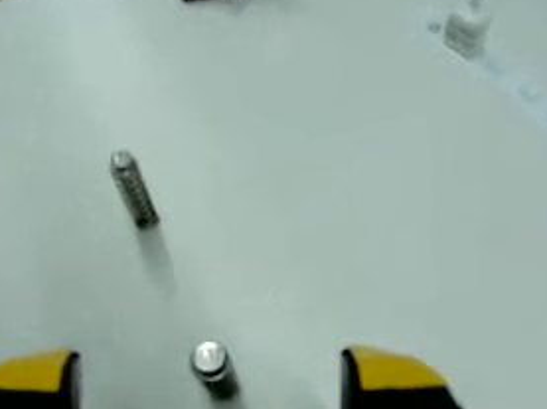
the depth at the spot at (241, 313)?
The spot at (241, 313) sits 8.6 inches from the camera.
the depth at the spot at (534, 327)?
The spot at (534, 327) sits 8.0 inches from the camera.
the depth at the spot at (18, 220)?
The spot at (18, 220) sits 9.9 inches from the camera.
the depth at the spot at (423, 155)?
The spot at (423, 155) sits 11.1 inches from the camera.
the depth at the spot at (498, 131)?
The spot at (498, 131) sits 11.7 inches from the camera.
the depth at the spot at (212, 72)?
The spot at (212, 72) sits 13.6 inches from the camera.
